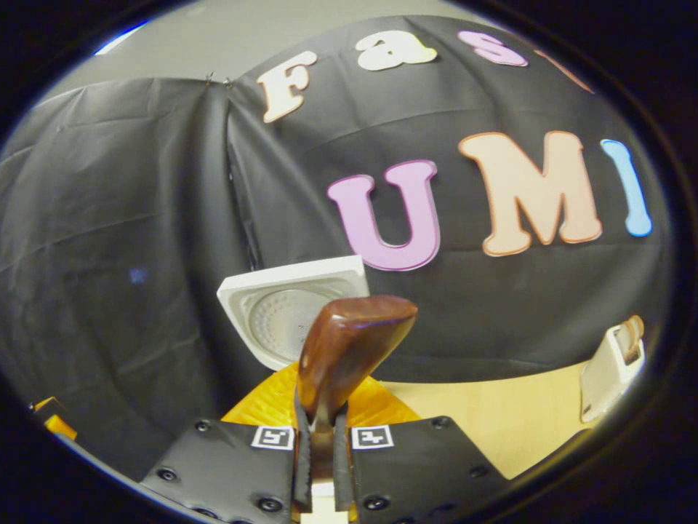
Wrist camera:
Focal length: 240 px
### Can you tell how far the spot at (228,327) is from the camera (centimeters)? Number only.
61.2

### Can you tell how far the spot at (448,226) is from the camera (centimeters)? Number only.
50.5

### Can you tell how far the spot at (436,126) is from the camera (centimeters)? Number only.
43.6

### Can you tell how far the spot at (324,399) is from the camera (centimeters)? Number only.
7.3

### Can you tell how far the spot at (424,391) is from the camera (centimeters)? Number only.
46.6

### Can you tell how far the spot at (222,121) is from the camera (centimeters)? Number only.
64.4

